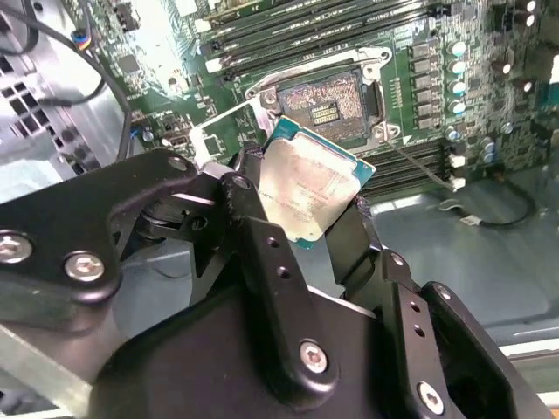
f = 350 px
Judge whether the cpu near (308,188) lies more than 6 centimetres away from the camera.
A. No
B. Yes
B
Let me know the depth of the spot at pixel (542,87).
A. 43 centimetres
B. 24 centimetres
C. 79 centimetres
B
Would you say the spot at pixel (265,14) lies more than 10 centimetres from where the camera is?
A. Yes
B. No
A
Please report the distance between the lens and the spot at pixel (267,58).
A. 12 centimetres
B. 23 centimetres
B
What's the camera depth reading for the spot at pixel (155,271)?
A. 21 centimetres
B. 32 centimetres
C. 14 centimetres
B
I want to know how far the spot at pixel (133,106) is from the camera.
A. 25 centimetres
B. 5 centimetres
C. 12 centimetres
A
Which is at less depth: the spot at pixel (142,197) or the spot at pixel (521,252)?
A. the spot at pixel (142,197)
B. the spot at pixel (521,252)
A
